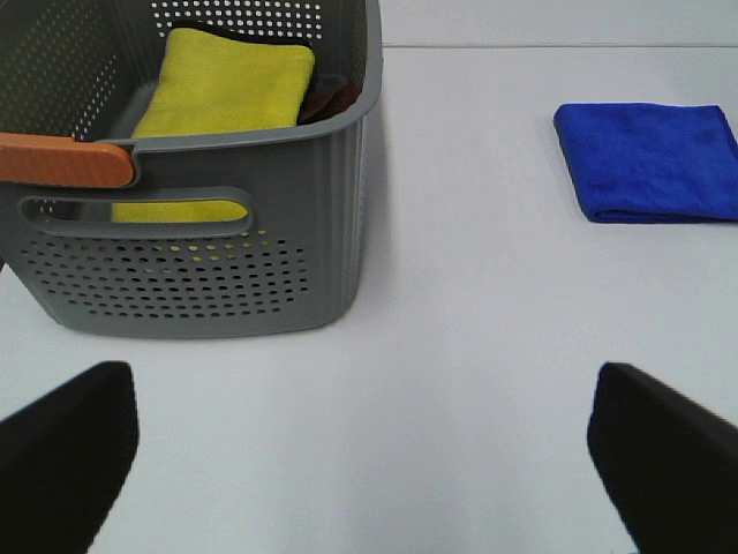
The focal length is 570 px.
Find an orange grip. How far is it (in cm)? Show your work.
Position in the image: (63, 162)
Endpoints: (65, 186), (68, 137)
Size in pixels = √((68 - 65)² + (186 - 137)²) = 49 px
Physical size ≈ 2.2 cm
Depth = focal length · physical size / size in pixels = 570 · 2.2 / 49 = 25.6 cm
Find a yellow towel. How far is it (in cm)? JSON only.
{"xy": [225, 94], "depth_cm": 51.5}
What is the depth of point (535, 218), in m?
0.478
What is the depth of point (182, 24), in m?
0.549
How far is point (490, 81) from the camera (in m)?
0.607
